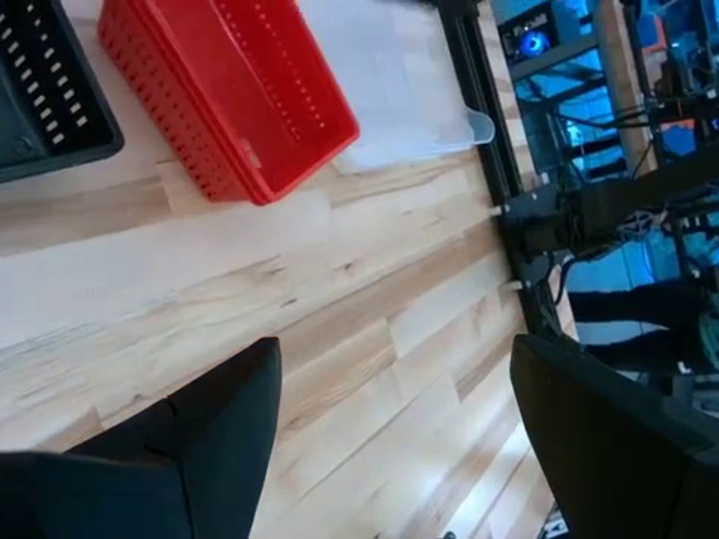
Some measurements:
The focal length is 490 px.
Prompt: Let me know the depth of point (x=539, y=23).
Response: 102.5 in

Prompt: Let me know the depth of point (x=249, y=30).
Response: 14.0 in

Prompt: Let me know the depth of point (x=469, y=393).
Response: 22.1 in

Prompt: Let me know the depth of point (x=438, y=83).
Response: 24.5 in

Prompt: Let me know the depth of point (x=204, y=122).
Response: 11.0 in

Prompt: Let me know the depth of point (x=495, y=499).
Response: 22.3 in

